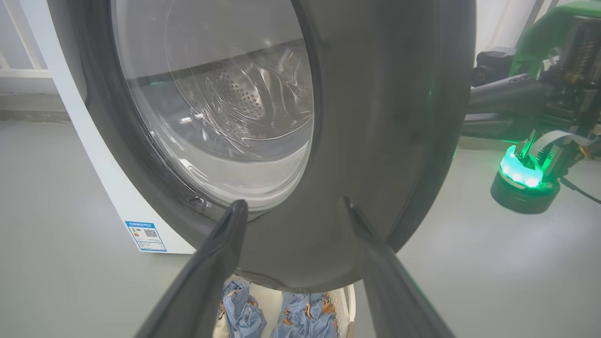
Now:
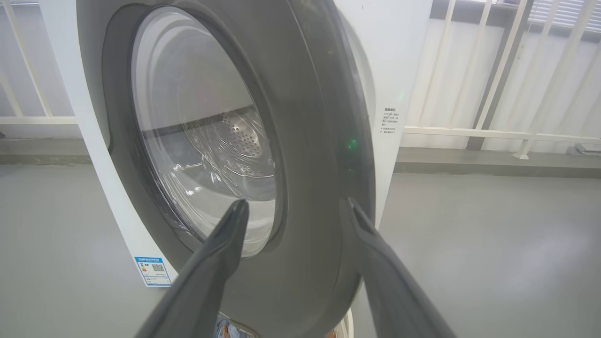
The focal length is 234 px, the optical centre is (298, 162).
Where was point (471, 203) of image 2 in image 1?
[481, 181]
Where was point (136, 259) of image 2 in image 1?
[127, 223]
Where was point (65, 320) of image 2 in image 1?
[55, 282]
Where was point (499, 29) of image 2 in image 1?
out of view
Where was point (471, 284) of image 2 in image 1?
[476, 263]
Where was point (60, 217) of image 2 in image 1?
[52, 176]
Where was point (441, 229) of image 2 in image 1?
[448, 205]
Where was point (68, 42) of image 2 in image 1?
out of view
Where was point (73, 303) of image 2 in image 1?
[64, 265]
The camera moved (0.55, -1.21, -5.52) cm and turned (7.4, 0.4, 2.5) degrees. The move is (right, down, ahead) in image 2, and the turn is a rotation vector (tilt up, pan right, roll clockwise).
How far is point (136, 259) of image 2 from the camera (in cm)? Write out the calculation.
Same point in image 1: (127, 223)
Lens distortion: small
Without the rotation = (127, 223) rotated by (-7.4, -0.4, -2.5) degrees = (120, 265)
Shift in x = 120 - 136 = -16 px
Pixels from centre = 120 - 298 = -178 px
Depth = (focal length · move right - pixels from centre · move ahead) / shift = (234 · 0.55 - (-178) · (-5.52)) / (-16) = (128.7 - 982.56) / (-16) = -853.86 / (-16) = 53.4 cm
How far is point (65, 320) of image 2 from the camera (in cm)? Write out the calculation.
Same point in image 1: (55, 282)
Lens distortion: too large to triangulate
Depth ≈ 50.7 cm
